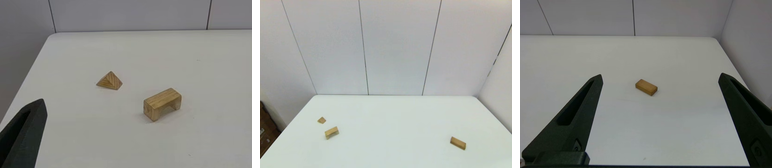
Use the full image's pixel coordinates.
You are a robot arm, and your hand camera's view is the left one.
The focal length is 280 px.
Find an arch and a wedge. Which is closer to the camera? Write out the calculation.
Arch: at (162, 104), depth ≈ 46.0 cm
Wedge: at (110, 81), depth ≈ 54.1 cm
Depths: 46.0 < 54.1
Closer: arch
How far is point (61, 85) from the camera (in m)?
0.55
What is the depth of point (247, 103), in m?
0.50
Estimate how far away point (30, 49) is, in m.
0.78
